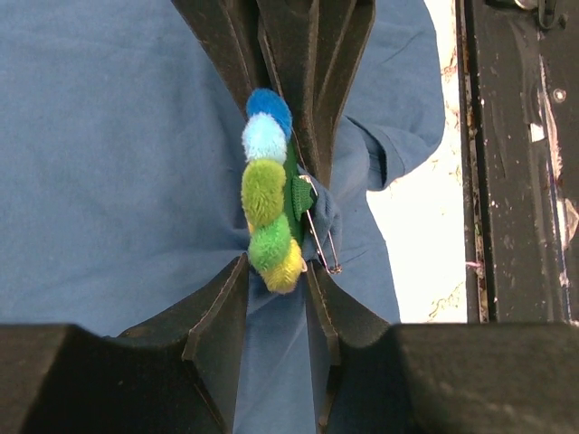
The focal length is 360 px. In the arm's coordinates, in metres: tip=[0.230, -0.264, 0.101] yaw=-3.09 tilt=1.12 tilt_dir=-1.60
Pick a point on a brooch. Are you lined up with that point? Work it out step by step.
Brooch: at (269, 203)
Where the gripper would land if it went straight down: (276, 266)
Error right in the image: about -0.009 m
Error up in the image: about 0.011 m
Image right, in the arm's axes = (cos(yaw), sin(yaw)) = (cos(-3.09), sin(-3.09)) = (-0.999, -0.052)
Image up, in the arm's axes = (-sin(yaw), cos(yaw)) = (0.052, -0.999)
Move = error right * image right + error up * image up = -0.009 * (-0.999, -0.052) + 0.011 * (0.052, -0.999) = (0.010, -0.011) m
New position = tip + move = (0.230, -0.264) + (0.010, -0.011) = (0.240, -0.275) m
Distance to move = sqrt(0.010^2 + (-0.011)^2) = 0.015 m
Lined up (within 0.02 m)? 0.015 < 0.02, so yes
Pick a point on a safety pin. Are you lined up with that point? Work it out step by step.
Safety pin: at (317, 240)
Where the gripper would land if it went straight down: (276, 266)
Error right in the image: about 0.012 m
Error up in the image: about 0.007 m
Image right, in the arm's axes = (cos(yaw), sin(yaw)) = (cos(-3.09), sin(-3.09)) = (-0.999, -0.052)
Image up, in the arm's axes = (-sin(yaw), cos(yaw)) = (0.052, -0.999)
Move = error right * image right + error up * image up = 0.012 * (-0.999, -0.052) + 0.007 * (0.052, -0.999) = (-0.012, -0.008) m
New position = tip + move = (0.230, -0.264) + (-0.012, -0.008) = (0.218, -0.272) m
Distance to move = sqrt((-0.012)^2 + (-0.008)^2) = 0.014 m
Lined up (within 0.02 m)? 0.014 < 0.02, so yes
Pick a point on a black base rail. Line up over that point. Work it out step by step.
Black base rail: at (516, 181)
Where the gripper would land if it went straight down: (276, 266)
Error right in the image: about 0.209 m
Error up in the image: about 0.083 m
Image right, in the arm's axes = (cos(yaw), sin(yaw)) = (cos(-3.09), sin(-3.09)) = (-0.999, -0.052)
Image up, in the arm's axes = (-sin(yaw), cos(yaw)) = (0.052, -0.999)
Move = error right * image right + error up * image up = 0.209 * (-0.999, -0.052) + 0.083 * (0.052, -0.999) = (-0.204, -0.094) m
New position = tip + move = (0.230, -0.264) + (-0.204, -0.094) = (0.026, -0.358) m
Distance to move = sqrt((-0.204)^2 + (-0.094)^2) = 0.225 m
Lined up already (within 0.02 m)? 0.225 >= 0.02, so no
